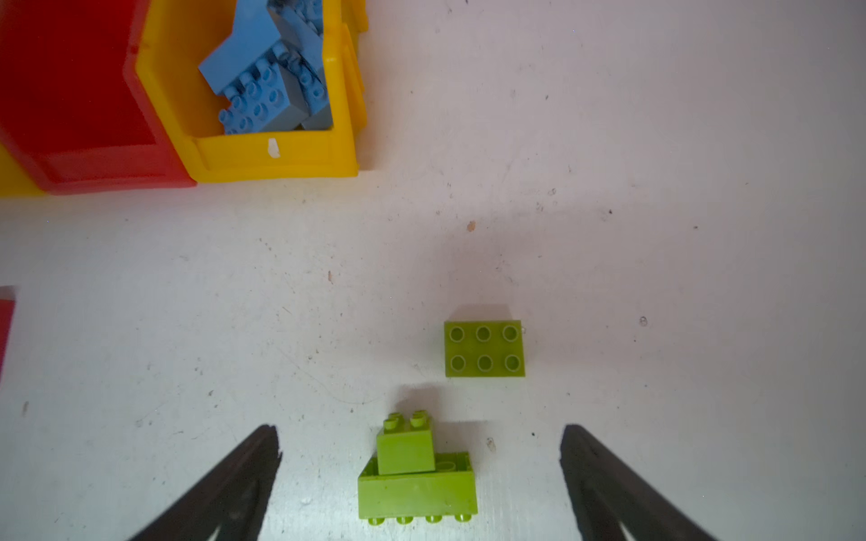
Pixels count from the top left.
Would you say the blue lego brick at x=269, y=107 is less than 40cm from the gripper's fingertips? Reply YES or NO.
YES
Could you say whether the red container at x=82, y=132 or the yellow container at x=187, y=27 is closer to the end effector tips?
the yellow container
